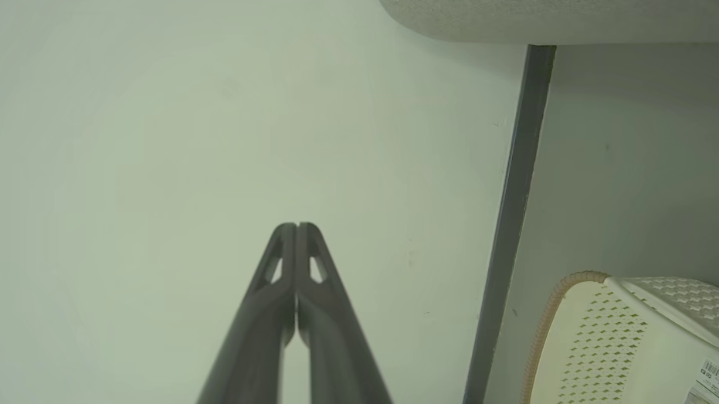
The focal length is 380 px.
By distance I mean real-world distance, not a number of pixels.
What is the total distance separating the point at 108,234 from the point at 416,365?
26.19 inches

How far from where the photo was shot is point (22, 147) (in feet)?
1.497

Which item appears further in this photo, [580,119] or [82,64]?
[580,119]

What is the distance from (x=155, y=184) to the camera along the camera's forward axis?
0.532 m

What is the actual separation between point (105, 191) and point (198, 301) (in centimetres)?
24.0

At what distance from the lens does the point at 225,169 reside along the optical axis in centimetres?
55.7

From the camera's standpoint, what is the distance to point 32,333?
551 millimetres

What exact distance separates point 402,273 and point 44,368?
667 mm

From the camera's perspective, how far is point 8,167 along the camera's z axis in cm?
45.8

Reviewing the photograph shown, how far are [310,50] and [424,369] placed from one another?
27.25 inches

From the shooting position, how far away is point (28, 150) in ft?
1.509

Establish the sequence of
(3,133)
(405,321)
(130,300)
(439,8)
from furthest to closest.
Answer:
(405,321) > (130,300) > (3,133) > (439,8)

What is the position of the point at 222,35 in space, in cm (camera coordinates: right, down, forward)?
(-17.6, -21.6, 48.5)

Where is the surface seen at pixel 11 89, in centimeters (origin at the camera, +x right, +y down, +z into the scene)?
(-43.7, -14.3, 42.9)

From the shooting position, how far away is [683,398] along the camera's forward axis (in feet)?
1.545

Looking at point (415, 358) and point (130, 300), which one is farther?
point (415, 358)

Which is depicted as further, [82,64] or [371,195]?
[371,195]

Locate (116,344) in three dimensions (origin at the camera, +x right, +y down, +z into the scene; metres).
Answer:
(-0.426, 0.249, 0.607)

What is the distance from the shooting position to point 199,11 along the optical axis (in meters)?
0.465

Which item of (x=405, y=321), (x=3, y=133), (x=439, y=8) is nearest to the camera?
(x=439, y=8)

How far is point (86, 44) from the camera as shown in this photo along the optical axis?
439 millimetres

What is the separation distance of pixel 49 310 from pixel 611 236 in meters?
0.865

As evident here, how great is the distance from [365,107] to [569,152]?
0.324 metres
